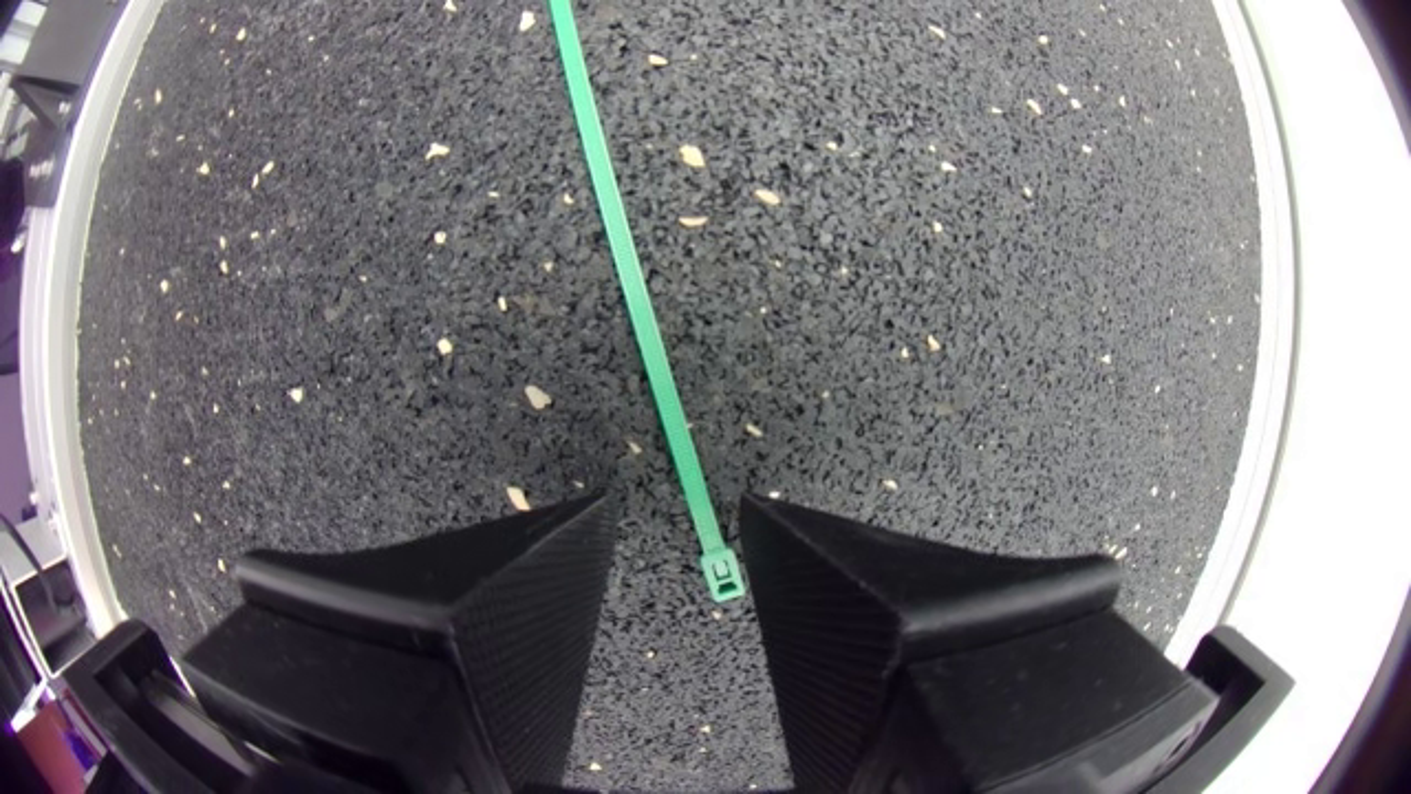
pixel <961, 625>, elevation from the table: 77 mm
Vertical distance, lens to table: 113 mm
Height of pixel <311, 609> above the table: 77 mm
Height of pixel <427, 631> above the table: 77 mm
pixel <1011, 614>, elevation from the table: 77 mm
